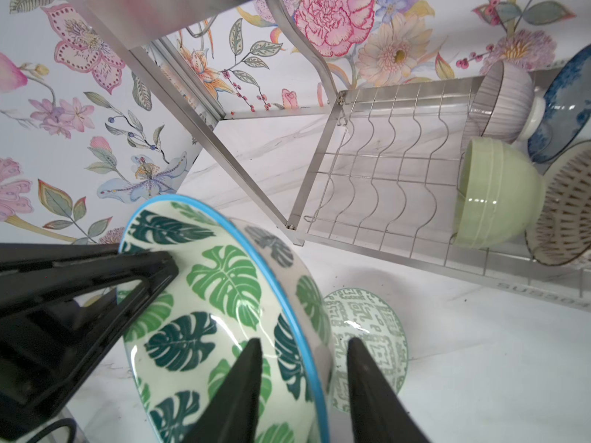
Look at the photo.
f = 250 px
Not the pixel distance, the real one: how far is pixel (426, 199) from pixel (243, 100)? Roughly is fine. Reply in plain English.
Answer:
About 584mm.
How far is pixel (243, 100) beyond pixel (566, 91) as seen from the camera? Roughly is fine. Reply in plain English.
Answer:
Around 421mm deeper.
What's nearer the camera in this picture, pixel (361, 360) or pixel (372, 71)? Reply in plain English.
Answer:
Pixel (361, 360), I think.
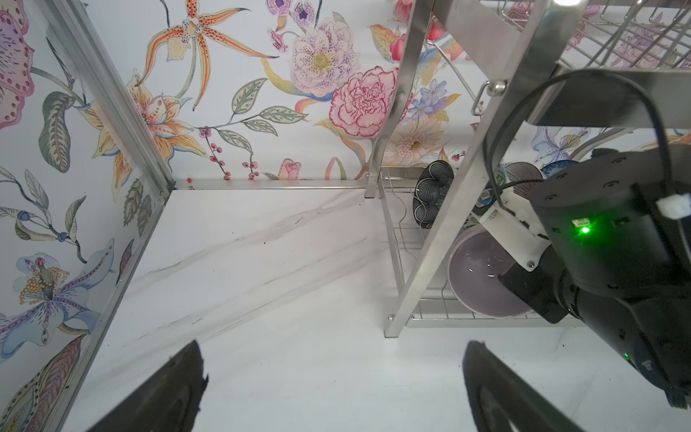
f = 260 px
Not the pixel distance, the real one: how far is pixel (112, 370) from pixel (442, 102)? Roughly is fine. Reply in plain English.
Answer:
About 666mm.
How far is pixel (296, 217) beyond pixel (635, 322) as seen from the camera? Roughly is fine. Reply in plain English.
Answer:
Around 359mm deeper.
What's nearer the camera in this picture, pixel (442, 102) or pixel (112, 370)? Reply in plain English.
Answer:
Pixel (112, 370), I think.
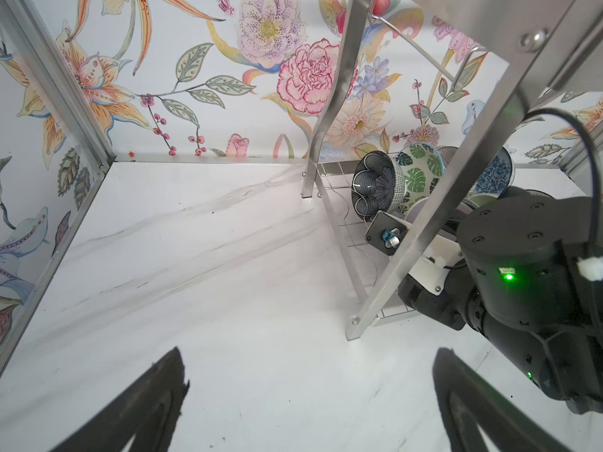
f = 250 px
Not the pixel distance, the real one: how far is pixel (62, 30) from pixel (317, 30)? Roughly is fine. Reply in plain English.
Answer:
About 405mm.
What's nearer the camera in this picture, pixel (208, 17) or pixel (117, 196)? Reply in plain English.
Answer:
Pixel (208, 17), I think.
